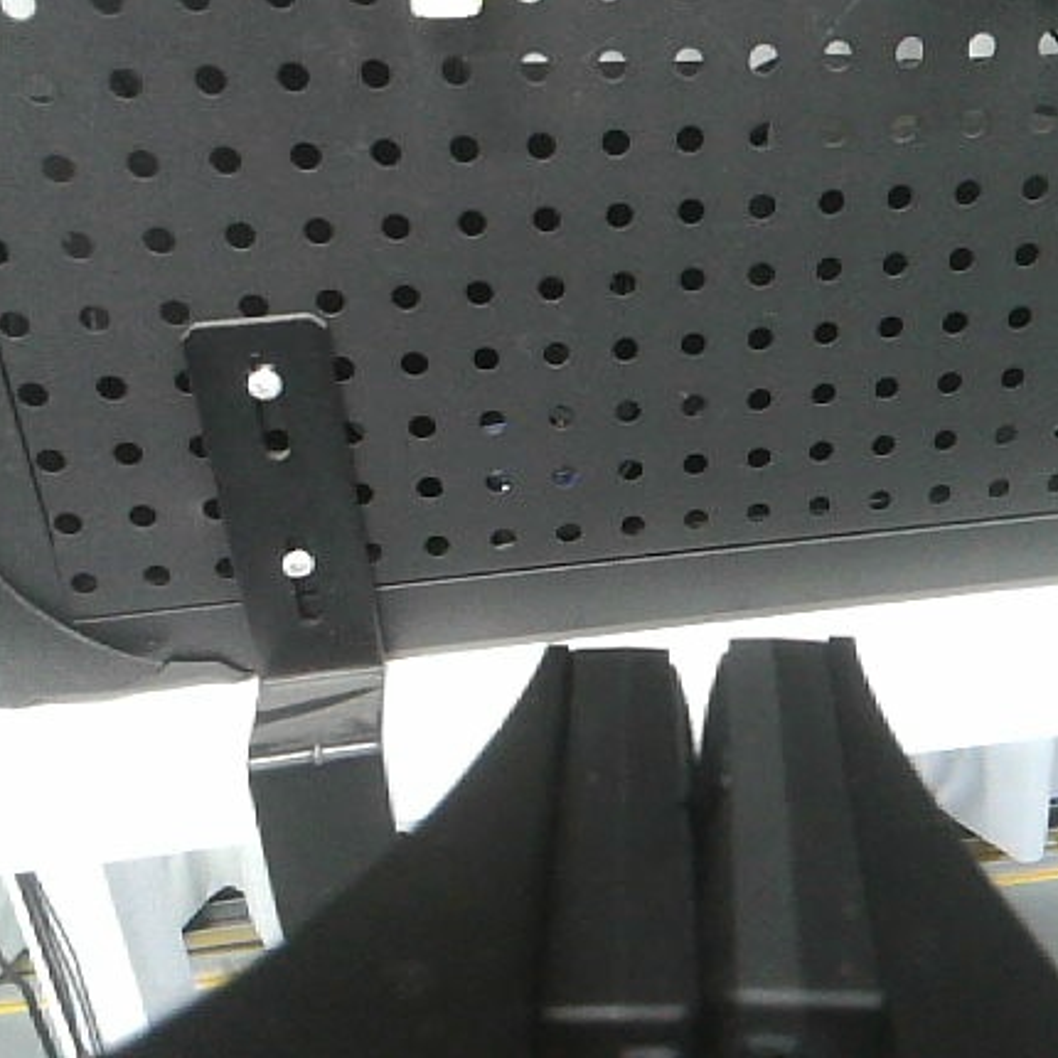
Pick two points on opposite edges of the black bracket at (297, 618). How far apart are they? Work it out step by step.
True size: about 3.0 cm
Opposite edges: (249, 626), (376, 607)
Apparent size = sqrt((376 - 249)^2 + (626 - 607)^2) = 128 px
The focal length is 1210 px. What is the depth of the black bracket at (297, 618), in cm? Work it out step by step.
Depth = focal length * true size / apparent size = 1210 * 3.0 / 128 = 28.4 cm
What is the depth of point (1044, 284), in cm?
29.2
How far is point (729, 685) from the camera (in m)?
0.102
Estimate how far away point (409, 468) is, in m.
0.286
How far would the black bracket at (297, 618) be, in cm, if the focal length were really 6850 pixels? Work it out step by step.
Depth = focal length * true size / apparent size = 6850 * 3.0 / 128 = 160.5 cm
